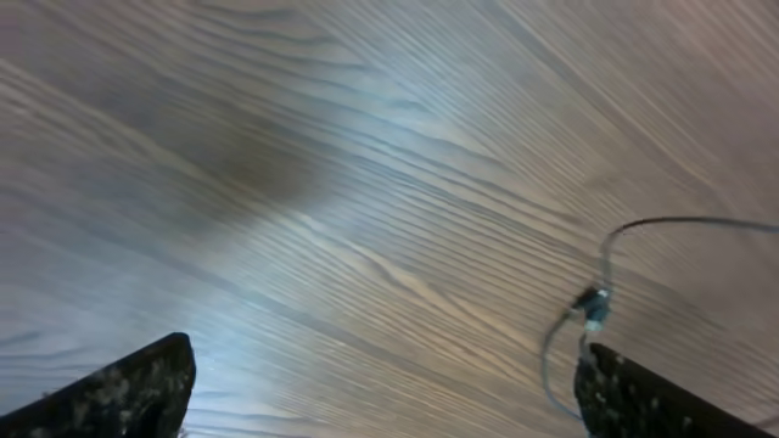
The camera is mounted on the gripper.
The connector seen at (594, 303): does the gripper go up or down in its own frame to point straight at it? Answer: You'd move down.
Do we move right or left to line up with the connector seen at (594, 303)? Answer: The connector seen at (594, 303)? right.
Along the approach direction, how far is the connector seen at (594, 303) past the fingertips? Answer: The connector seen at (594, 303): 24.8 cm.
